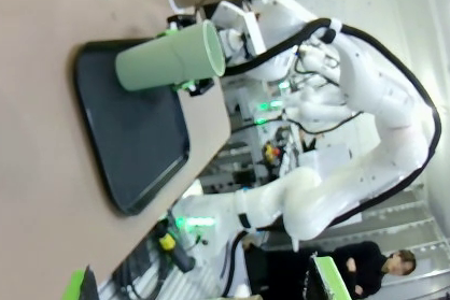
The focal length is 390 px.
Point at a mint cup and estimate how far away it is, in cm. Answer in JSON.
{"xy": [185, 55], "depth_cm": 56.4}
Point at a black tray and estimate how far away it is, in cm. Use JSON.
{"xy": [137, 129], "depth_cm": 65.1}
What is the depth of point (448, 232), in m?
3.665
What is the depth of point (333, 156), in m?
2.525
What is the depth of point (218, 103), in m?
1.135
